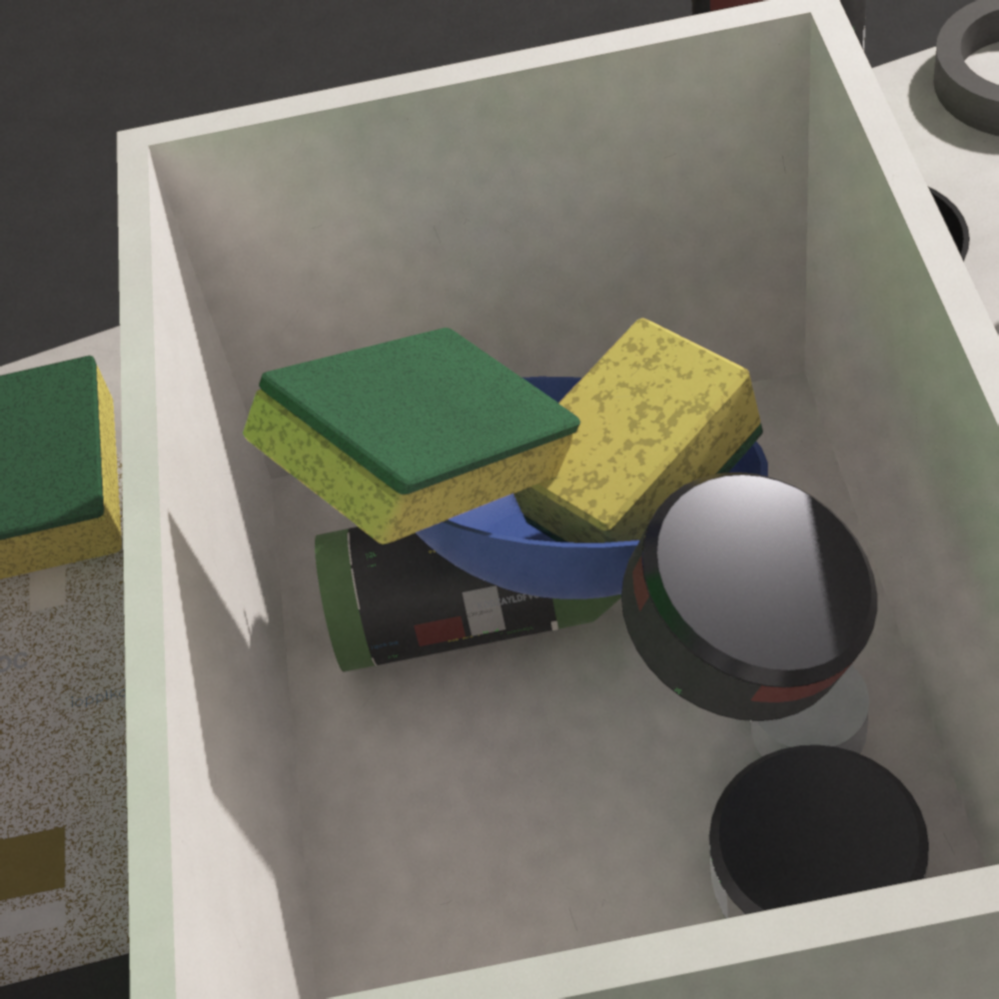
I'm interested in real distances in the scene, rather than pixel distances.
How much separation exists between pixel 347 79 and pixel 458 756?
1552 mm

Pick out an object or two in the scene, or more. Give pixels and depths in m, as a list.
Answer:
- sponge [409,431]: 0.580 m

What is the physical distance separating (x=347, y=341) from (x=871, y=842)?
328 millimetres

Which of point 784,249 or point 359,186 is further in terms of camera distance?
point 784,249

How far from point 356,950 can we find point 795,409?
34.2 cm

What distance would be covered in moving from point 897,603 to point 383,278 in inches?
10.68

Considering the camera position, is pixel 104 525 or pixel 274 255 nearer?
pixel 274 255

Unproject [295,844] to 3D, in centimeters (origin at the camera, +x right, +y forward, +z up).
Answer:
(-8.5, 71.2, -14.4)

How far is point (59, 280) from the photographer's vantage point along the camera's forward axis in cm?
198.7

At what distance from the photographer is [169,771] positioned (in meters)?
0.51

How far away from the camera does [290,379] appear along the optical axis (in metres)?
0.58

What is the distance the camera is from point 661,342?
26.41 inches

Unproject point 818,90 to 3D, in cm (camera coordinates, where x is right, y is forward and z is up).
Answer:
(13.2, 70.7, 16.9)

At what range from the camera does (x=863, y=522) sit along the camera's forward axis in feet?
2.60

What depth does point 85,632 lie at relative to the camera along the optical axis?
82.2 centimetres

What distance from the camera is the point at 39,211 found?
6.787 ft

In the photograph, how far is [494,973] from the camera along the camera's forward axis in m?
0.46

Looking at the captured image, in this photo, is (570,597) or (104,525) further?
(104,525)
